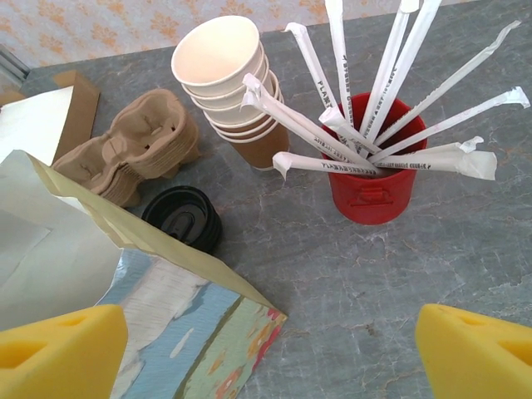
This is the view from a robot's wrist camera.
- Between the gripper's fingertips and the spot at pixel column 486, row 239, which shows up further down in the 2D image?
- In the 2D image, the gripper's fingertips appear further down.
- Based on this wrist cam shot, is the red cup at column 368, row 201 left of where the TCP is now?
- No.
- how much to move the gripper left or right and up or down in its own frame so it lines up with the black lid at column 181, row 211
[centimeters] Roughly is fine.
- The gripper should go 11 centimeters to the left and 12 centimeters down.
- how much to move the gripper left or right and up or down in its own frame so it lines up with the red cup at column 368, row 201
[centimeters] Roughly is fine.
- The in-plane displacement from the gripper axis to the red cup at column 368, row 201 amounts to 9 centimeters to the right and 7 centimeters down.
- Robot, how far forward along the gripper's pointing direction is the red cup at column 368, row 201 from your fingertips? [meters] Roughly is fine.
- Close to 0.21 meters.
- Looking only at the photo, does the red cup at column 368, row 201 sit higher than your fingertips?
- Yes.
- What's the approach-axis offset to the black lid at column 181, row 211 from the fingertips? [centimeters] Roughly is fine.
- Around 29 centimeters forward.
